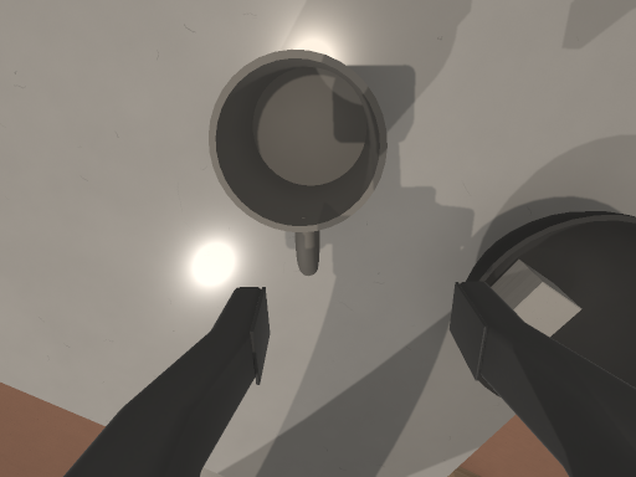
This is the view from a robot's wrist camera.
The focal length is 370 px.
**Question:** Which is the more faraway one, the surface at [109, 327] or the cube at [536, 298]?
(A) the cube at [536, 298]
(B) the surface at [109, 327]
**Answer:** (B)

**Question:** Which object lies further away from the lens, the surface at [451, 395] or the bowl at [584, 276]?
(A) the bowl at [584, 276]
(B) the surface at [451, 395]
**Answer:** (B)

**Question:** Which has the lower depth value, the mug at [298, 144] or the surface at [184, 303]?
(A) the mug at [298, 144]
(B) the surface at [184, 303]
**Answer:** (A)

